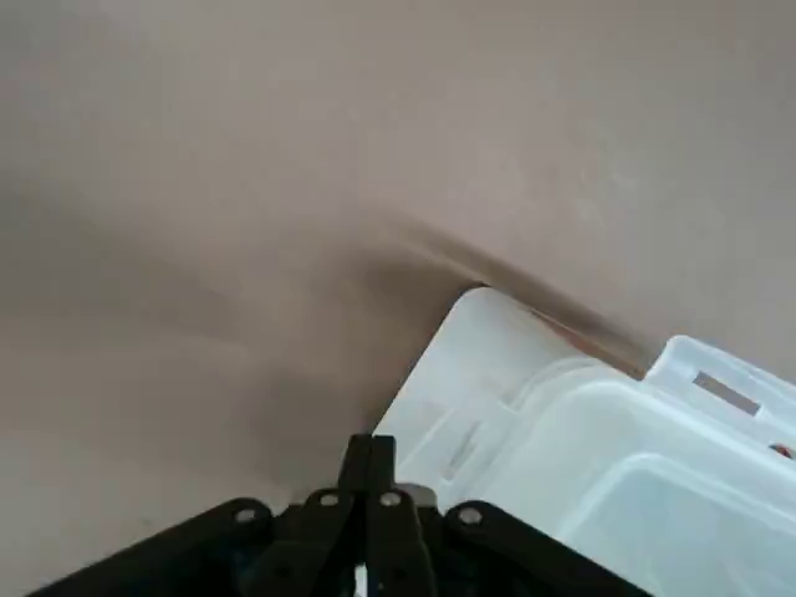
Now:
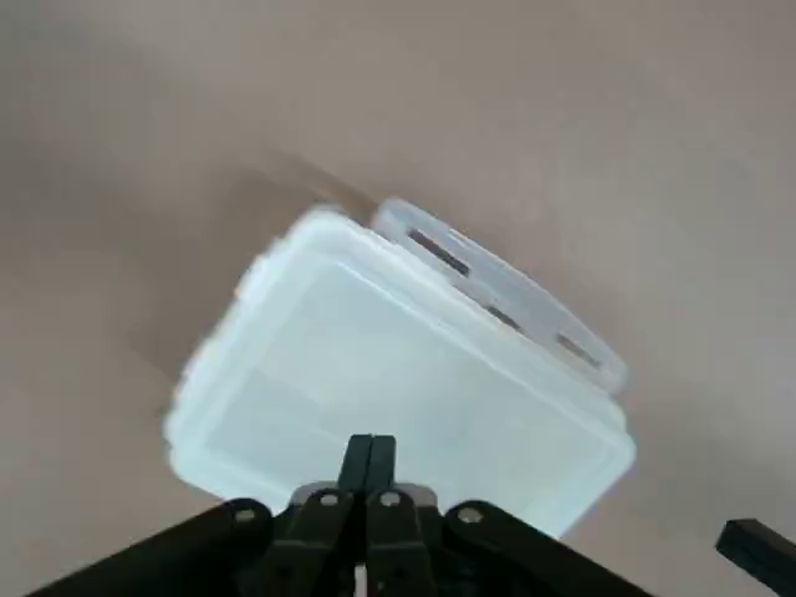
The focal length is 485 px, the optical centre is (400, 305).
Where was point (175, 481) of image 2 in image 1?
out of view
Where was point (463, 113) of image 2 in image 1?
[647, 167]
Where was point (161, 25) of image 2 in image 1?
[285, 106]
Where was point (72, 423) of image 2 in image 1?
hidden
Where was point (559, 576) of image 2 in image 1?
on the gripper
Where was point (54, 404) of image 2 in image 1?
hidden
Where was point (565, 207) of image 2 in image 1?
[756, 258]
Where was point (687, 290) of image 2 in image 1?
out of view
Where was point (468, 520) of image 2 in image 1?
on the gripper
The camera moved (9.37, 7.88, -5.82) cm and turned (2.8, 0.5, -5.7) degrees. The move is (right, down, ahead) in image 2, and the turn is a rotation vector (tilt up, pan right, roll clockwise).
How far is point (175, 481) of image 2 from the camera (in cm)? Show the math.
Match in image 1: out of view, so can't triangulate
Depth ≈ 37.7 cm
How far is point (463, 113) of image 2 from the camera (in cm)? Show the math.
Match in image 1: (647, 167)
Lens distortion: small
With the camera's turn undone = (647, 167) rotated by (-2.8, -0.5, 5.7) degrees = (650, 217)
Parallax in x = 650 − 463 = 187 px
Pixels from centre = 650 − 400 = 250 px
Depth = (focal length × move right − pixels from centre × move ahead) / parallax = (485 × 9.37 − 250 × (-5.82)) / 187 = (4544.45 − (-1455)) / 187 = 5999.45 / 187 = 32.1 cm
